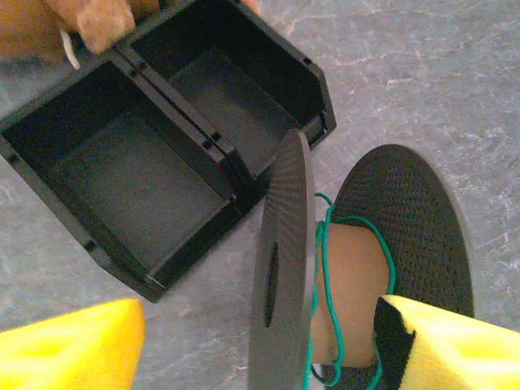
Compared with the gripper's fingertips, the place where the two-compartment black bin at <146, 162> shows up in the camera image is higher.
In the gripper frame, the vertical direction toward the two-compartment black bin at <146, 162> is down.
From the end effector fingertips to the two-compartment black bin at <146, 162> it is 264 mm.
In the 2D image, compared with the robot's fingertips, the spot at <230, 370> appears lower.
